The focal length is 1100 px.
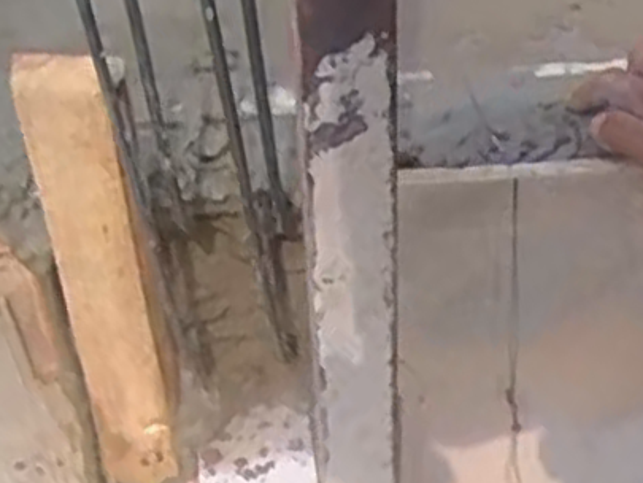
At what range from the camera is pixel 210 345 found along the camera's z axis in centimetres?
74.1

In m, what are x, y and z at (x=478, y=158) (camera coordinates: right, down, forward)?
(0.099, -0.052, 0.685)

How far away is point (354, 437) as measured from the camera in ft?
1.837

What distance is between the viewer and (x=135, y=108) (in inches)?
23.85

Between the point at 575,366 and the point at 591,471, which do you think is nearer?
the point at 575,366

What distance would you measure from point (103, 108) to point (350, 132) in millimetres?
186

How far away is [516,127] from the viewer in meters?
0.702

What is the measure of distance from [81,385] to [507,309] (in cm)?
28.6

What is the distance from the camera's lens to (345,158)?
17.97 inches

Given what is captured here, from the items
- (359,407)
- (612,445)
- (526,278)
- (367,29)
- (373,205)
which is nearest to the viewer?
(367,29)

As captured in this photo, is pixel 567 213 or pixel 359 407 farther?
pixel 567 213

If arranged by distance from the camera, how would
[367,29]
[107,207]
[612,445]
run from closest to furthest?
[367,29] → [107,207] → [612,445]

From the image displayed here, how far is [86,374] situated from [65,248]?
106 millimetres

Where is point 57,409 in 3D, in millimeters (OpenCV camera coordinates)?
(-175, 111, 744)

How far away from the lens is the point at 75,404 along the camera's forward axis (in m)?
0.742

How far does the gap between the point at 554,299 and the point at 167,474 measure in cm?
29.5

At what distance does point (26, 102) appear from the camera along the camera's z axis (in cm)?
57.7

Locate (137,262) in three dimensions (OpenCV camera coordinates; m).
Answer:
(-0.107, 0.012, 0.649)

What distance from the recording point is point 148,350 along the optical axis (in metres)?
0.699

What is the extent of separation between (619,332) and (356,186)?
34.1 centimetres

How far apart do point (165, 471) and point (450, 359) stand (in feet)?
0.696

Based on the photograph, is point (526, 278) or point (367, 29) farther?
point (526, 278)

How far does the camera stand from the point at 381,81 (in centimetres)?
43.7
